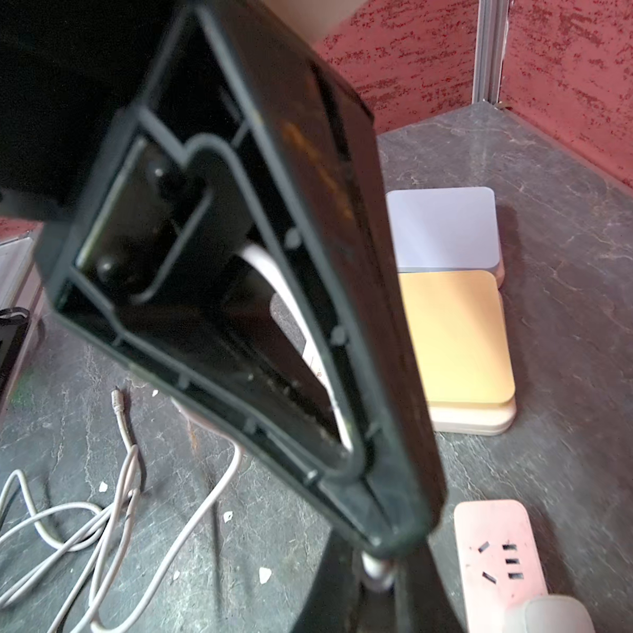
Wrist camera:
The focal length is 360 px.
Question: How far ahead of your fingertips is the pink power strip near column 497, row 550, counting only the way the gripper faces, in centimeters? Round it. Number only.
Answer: 6

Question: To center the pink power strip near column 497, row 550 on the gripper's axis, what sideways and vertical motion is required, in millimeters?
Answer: right 74 / down 119

